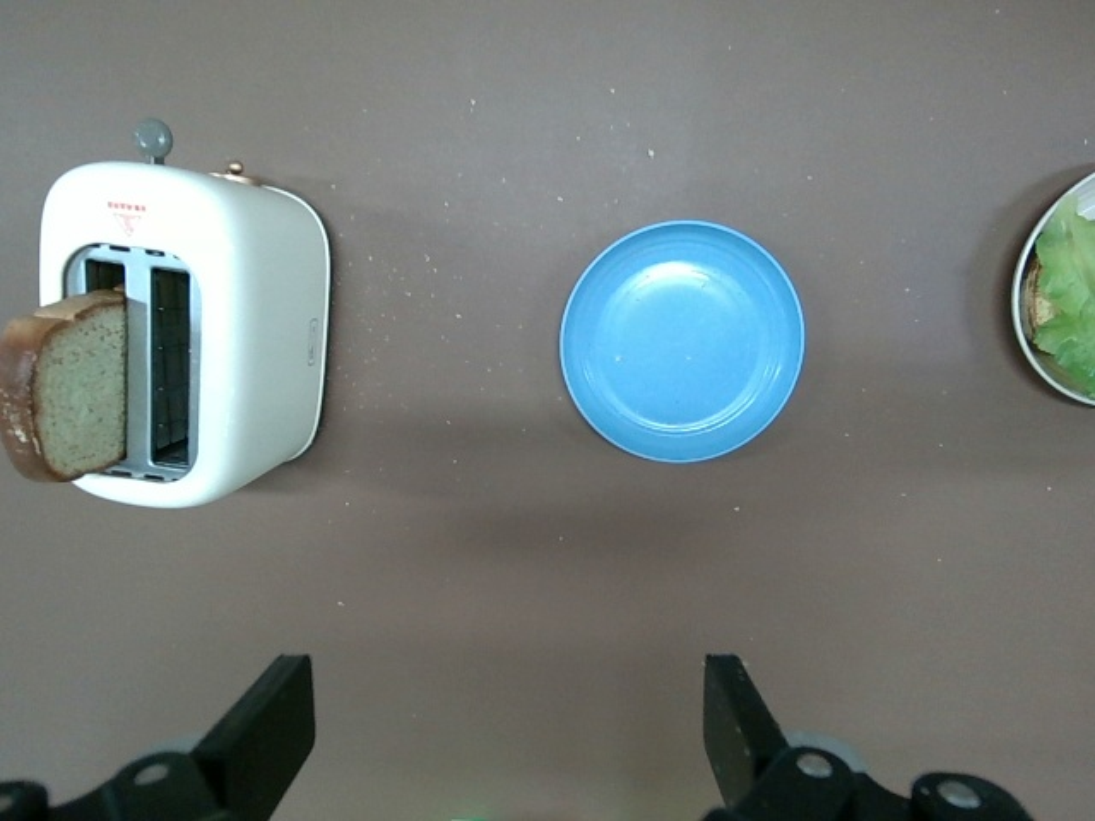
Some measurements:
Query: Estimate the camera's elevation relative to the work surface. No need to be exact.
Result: 22 inches
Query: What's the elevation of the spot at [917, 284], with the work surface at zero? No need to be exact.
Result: 0 inches
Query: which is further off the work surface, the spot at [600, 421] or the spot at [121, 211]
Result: The spot at [121, 211]
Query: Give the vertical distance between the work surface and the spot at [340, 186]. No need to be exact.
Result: 0 inches
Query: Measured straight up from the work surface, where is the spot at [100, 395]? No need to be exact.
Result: 7 inches
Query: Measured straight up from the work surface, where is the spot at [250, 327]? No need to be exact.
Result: 6 inches
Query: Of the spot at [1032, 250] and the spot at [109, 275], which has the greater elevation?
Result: The spot at [109, 275]
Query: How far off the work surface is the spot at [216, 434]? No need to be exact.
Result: 6 inches
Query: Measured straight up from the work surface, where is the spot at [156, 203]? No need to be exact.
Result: 6 inches
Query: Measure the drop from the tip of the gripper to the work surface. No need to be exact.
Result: 17 inches
